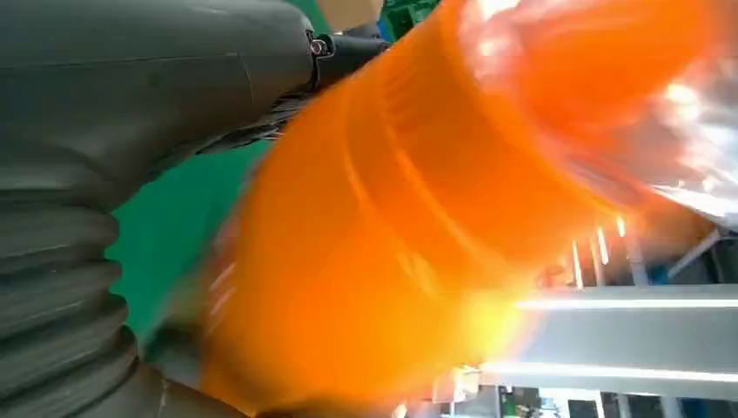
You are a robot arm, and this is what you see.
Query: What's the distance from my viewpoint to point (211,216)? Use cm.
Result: 45.6
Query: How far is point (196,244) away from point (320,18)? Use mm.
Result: 554
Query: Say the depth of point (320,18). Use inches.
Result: 30.0
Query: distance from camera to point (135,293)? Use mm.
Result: 354
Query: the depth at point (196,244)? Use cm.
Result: 43.0
